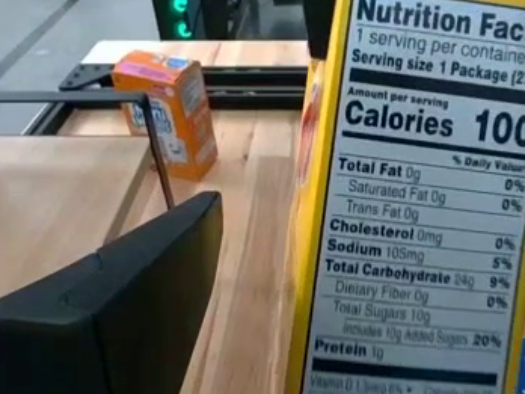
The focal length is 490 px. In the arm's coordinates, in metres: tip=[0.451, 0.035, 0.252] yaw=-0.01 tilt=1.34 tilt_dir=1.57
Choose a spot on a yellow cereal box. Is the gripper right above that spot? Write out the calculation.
Yellow cereal box: at (426, 106)
Going straight down, the gripper lands at: (368, 216)
Offset right in the image ~ 0.009 m
Offset up in the image ~ -0.010 m, ignoring height (the point only appears above the landing spot because of the viewpoint)
Image right, in the arm's axes = (cos(yaw), sin(yaw)) = (cos(-0.01), sin(-0.01)) = (1.000, -0.010)
Image up, in the arm's axes = (-sin(yaw), cos(yaw)) = (0.010, 1.000)
Move = offset right * image right + offset up * image up = 0.009 * (1.000, -0.010) + (-0.010) * (0.010, 1.000) = (0.009, -0.010) m
Goal = tip + move = (0.451, 0.035) + (0.009, -0.010) = (0.460, 0.025) m
Distance to move = sqrt(0.009**2 + (-0.010)**2) = 0.013 m
Lined up (within 0.02 m)? 0.013 < 0.02, so yes
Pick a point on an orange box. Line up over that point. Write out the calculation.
Orange box: at (157, 74)
Going straight down, the gripper lands at: (368, 216)
Offset right in the image ~ -0.164 m
Offset up in the image ~ 0.313 m
Image right, in the arm's axes = (cos(yaw), sin(yaw)) = (cos(-0.01), sin(-0.01)) = (1.000, -0.010)
Image up, in the arm's axes = (-sin(yaw), cos(yaw)) = (0.010, 1.000)
Move = offset right * image right + offset up * image up = -0.164 * (1.000, -0.010) + 0.313 * (0.010, 1.000) = (-0.161, 0.315) m
Goal = tip + move = (0.451, 0.035) + (-0.161, 0.315) = (0.290, 0.350) m
Distance to move = sqrt((-0.161)**2 + 0.315**2) = 0.354 m
Lined up before moving (within 0.02 m)? 0.354 >= 0.02, so no
